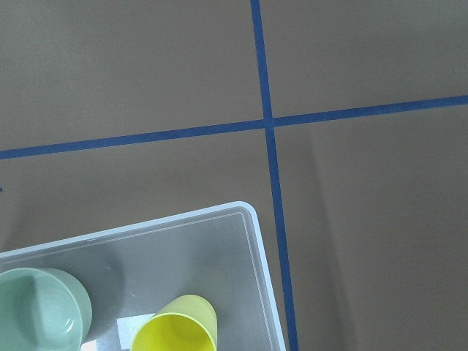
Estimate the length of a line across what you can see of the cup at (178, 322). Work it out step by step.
Physical size ~ 6.9 cm
Edges: (145, 322), (216, 322)
Size in pixels = 216 - 145 = 71 px
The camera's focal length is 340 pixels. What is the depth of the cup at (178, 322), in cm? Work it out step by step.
Depth = focal length * physical size / size in pixels = 340 * 6.9 / 71 = 33.0 cm
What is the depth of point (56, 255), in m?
0.387
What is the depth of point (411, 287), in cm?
36.3
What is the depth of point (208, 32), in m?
0.384
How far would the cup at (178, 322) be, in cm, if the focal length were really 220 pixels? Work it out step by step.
Depth = focal length * physical size / size in pixels = 220 * 6.9 / 71 = 21.4 cm
